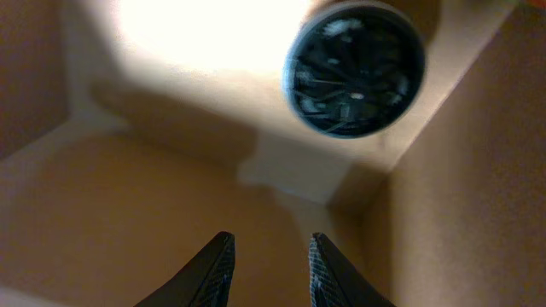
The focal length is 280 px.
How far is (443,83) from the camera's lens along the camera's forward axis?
0.128 meters

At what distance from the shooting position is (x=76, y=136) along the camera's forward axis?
0.175m

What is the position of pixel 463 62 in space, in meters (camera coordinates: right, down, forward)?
(0.086, -0.040, 0.122)

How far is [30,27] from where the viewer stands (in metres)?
0.136

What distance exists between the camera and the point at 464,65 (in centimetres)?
12.2

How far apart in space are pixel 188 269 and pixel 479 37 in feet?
0.464

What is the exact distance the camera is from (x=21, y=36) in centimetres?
13.7

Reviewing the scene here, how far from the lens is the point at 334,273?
6.9cm

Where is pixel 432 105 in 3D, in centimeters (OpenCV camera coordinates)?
(8.0, -2.3, 13.5)

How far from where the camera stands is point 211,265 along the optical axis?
0.243ft

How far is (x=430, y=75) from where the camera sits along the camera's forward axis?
0.412 feet

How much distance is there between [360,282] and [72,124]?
19.0cm

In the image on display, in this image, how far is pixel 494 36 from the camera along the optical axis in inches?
4.47

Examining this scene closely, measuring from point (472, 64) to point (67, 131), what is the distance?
0.226 metres

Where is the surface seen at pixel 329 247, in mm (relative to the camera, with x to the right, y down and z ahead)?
(18, 28, 82)
